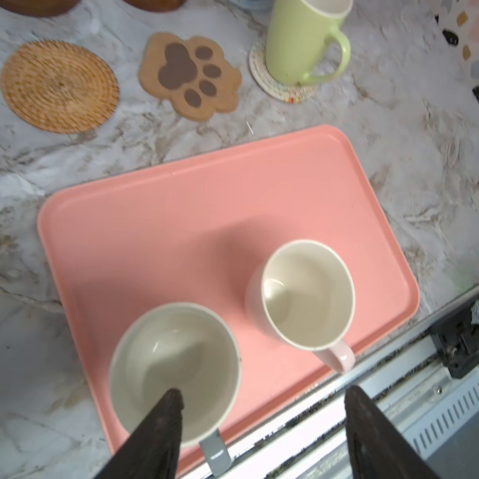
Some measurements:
Question: What left/right and up/down correction puts the green mug at (305, 22) dead ahead of the jaws, in cm?
Answer: right: 4.7 cm and up: 16.1 cm

Question: How far should you strafe to line up with the tray at (164, 233), in cm?
Answer: left: 10.4 cm

Question: Tell me how much farther the gripper must advance to line up with the cream-lined cup at (300, 293). In cm, please.
Answer: approx. 18.0 cm

Question: Quick one: lateral offset from the jaws to the cream-lined cup at (300, 293), in cm?
Answer: right: 4.1 cm

Question: Along the approach vector, what's the offset from the TCP to the tray at (164, 233), in cm?
Answer: approx. 20.1 cm

